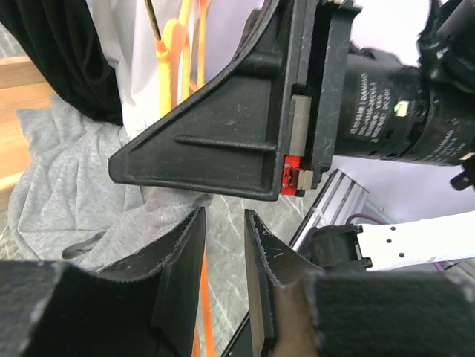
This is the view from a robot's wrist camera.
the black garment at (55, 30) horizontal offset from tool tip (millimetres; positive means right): -194
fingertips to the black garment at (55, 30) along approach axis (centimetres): 24
